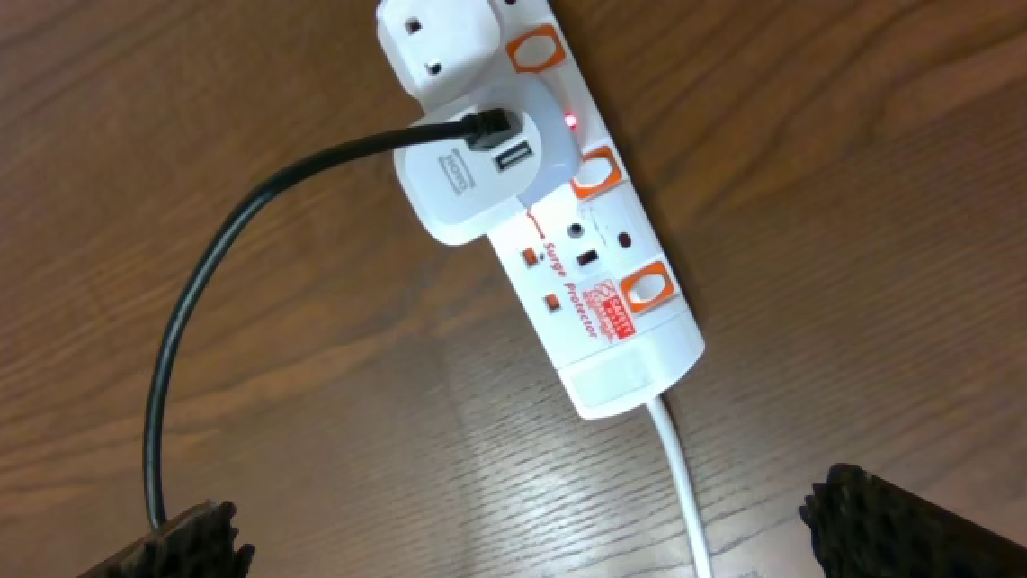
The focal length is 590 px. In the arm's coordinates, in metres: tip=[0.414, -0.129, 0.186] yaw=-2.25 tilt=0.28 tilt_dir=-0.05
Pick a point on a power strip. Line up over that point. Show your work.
Power strip: at (576, 245)
Going straight down, the gripper lands at: (567, 324)
Offset right in the picture ≈ 0.003 m
Offset up in the picture ≈ 0.035 m
Picture right, in the arm's axes = (cos(yaw), sin(yaw)) = (cos(-2.25), sin(-2.25)) = (-0.628, -0.778)
Picture up, in the arm's axes = (-sin(yaw), cos(yaw)) = (0.778, -0.628)
Move = offset right × picture right + offset up × picture up = 0.003 × (-0.628, -0.778) + 0.035 × (0.778, -0.628) = (0.025, -0.024) m
Goal = tip + move = (0.414, -0.129) + (0.025, -0.024) = (0.439, -0.153) m
Distance to move = √(0.025² + (-0.024)²) = 0.035 m
Lined up before moving (within 0.02 m)? 0.035 ≥ 0.02, so no
